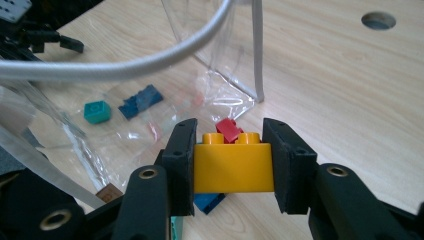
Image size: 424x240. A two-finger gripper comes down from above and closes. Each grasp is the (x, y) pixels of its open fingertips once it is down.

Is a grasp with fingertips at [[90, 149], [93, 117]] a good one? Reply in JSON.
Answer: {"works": false, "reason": "finger_hits_object"}

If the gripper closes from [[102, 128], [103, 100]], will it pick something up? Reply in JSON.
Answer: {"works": true}

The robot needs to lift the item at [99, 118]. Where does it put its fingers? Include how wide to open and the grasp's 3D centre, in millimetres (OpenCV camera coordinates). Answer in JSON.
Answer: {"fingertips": [[96, 134], [98, 97]], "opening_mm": 73, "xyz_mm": [-179, -8, 339]}

